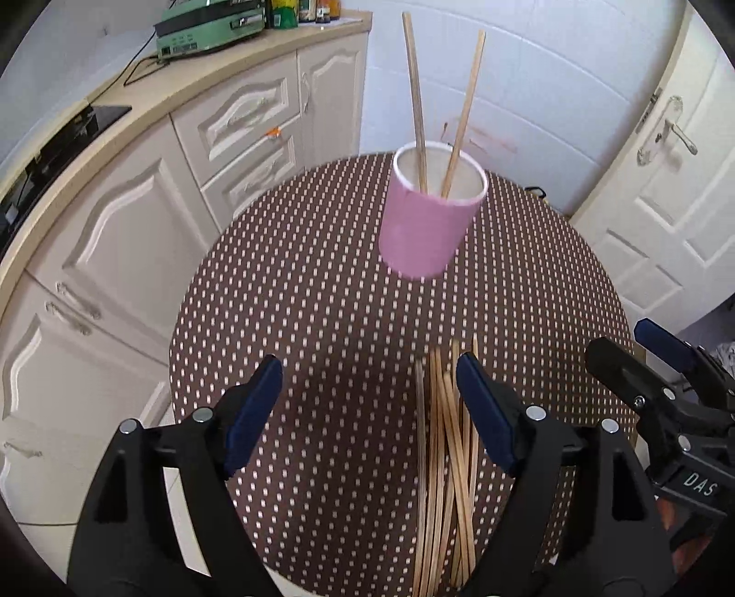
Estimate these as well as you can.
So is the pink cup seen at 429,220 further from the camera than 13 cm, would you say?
yes

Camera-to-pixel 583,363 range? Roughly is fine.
25 cm

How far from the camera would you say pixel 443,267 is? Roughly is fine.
28 cm

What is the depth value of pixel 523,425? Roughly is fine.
7 cm

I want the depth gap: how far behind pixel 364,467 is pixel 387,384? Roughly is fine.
4 cm

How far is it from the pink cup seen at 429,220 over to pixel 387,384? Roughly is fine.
14 cm

